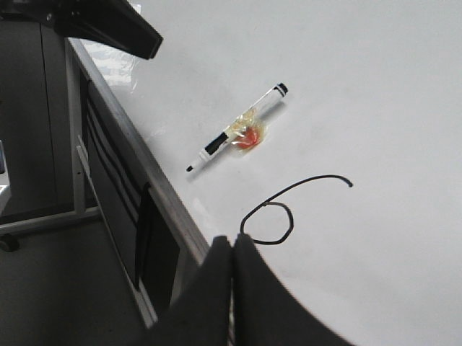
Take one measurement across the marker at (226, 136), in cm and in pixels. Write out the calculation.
True size ≈ 14.6 cm
Endpoints: (188, 171), (285, 86)
Size in the image = sqrt((285 - 188)^2 + (171 - 86)^2) = 129 px
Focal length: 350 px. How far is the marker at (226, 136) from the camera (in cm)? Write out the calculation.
Depth = focal length * true size / size in the image = 350 * 14.6 / 129 = 39.6 cm
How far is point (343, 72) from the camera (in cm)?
38.3
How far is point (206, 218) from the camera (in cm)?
36.3
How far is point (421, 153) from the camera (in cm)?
30.6
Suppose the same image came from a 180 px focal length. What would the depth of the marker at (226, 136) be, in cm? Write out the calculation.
Depth = focal length * true size / size in the image = 180 * 14.6 / 129 = 20.4 cm
